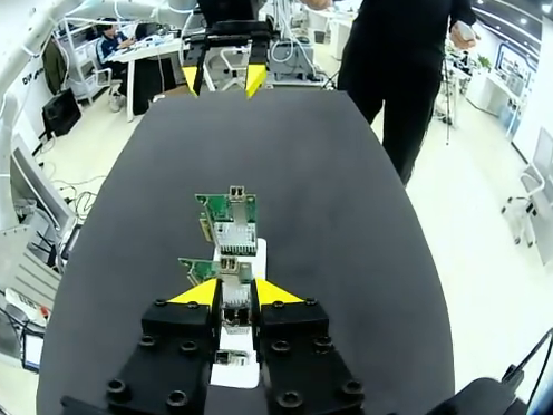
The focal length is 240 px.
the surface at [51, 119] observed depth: 176 centimetres
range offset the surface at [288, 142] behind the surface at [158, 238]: 16 centimetres
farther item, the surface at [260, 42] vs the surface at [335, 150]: The surface at [335, 150]
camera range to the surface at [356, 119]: 60 centimetres
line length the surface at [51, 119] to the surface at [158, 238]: 310 centimetres
